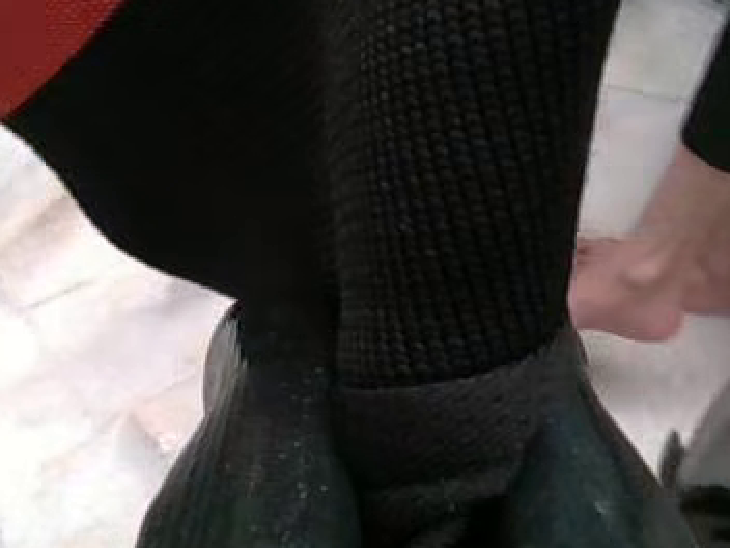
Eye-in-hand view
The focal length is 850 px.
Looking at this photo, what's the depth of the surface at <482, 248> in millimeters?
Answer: about 60 mm
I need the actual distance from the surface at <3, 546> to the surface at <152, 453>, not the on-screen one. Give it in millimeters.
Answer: about 176 mm
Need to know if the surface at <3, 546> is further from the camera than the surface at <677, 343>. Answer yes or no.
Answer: no
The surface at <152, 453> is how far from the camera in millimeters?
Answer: about 909 mm
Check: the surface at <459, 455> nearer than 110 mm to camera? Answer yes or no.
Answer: yes
